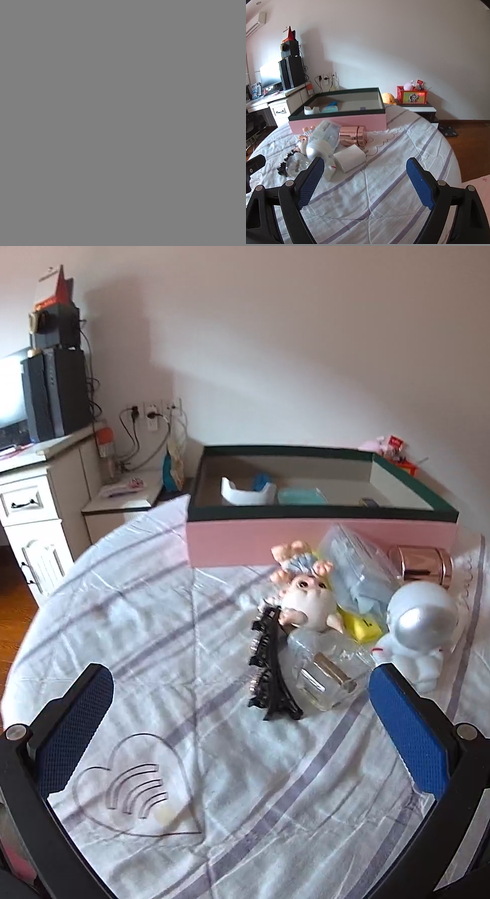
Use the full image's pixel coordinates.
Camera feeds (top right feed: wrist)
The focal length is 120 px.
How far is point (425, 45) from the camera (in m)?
1.046
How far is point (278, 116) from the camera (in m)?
1.041
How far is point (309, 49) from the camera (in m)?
1.144
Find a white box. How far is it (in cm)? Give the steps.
Location: (350, 158)
Endpoints: (338, 164), (362, 150)
Size in the image = √((362 - 338)² + (164 - 150)²) = 28 px
Actual size ≈ 5.0 cm
Depth = focal length × actual size / size in the image = 120 × 5.0 / 28 = 21.4 cm
